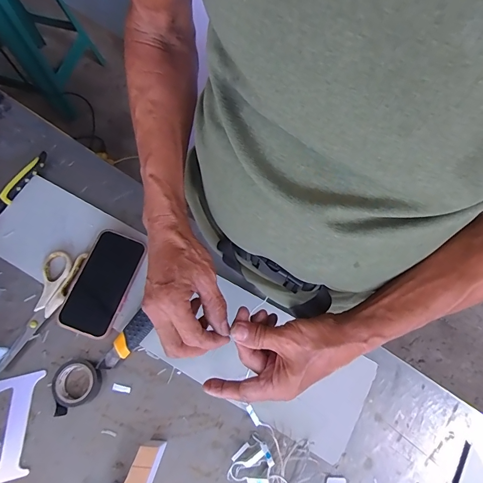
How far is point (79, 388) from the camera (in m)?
0.453
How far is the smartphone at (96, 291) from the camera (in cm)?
50.2
